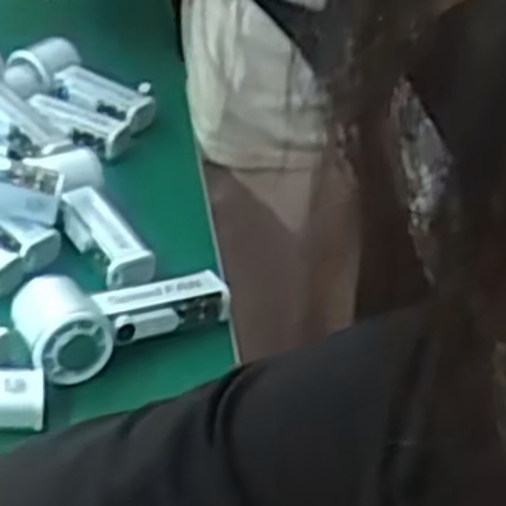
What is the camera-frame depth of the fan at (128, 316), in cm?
69.8
